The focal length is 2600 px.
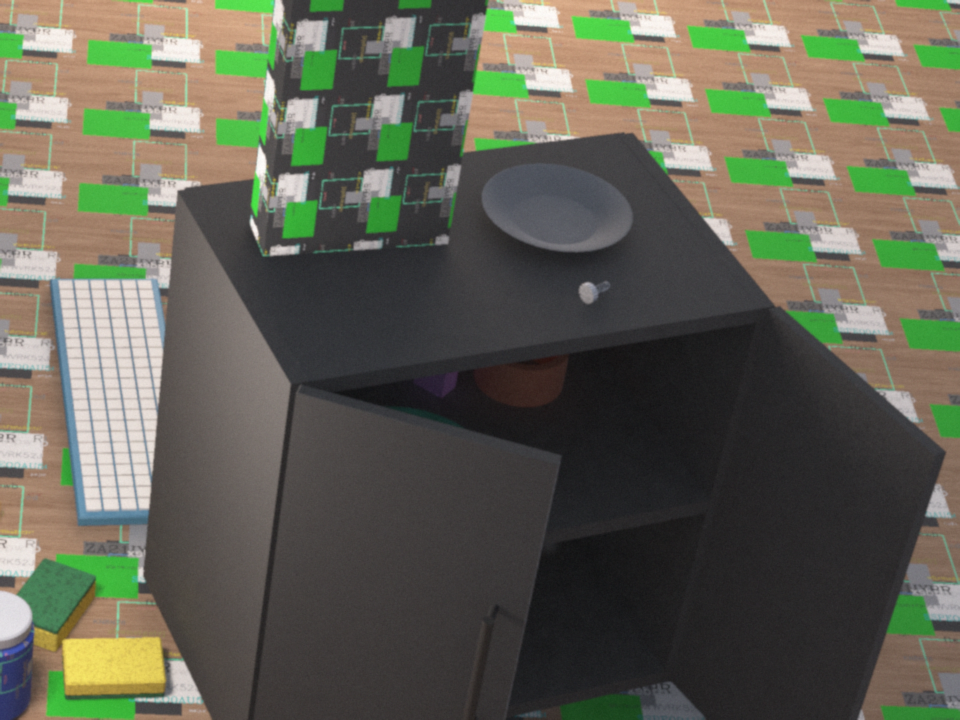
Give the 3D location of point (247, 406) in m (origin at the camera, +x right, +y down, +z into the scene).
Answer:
(-0.213, 0.043, 2.378)

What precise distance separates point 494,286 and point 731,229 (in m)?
1.094

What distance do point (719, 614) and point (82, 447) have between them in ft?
2.452

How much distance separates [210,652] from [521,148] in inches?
23.35

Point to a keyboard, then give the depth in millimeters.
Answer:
[110,392], 2981 millimeters

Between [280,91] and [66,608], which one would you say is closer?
[280,91]

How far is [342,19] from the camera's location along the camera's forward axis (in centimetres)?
227.1

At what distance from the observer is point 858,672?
249.0 cm

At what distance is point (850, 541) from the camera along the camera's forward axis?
2.448 meters

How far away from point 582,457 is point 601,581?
0.264 meters

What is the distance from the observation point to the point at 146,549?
2746mm

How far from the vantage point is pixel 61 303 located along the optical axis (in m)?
3.099

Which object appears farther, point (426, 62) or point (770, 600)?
point (770, 600)

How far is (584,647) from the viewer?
2.761 metres

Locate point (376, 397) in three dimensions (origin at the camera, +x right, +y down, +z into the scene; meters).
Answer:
(-0.106, 0.038, 2.656)

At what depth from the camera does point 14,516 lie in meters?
2.818

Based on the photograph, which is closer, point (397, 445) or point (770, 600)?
point (397, 445)

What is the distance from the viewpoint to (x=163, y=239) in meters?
3.260
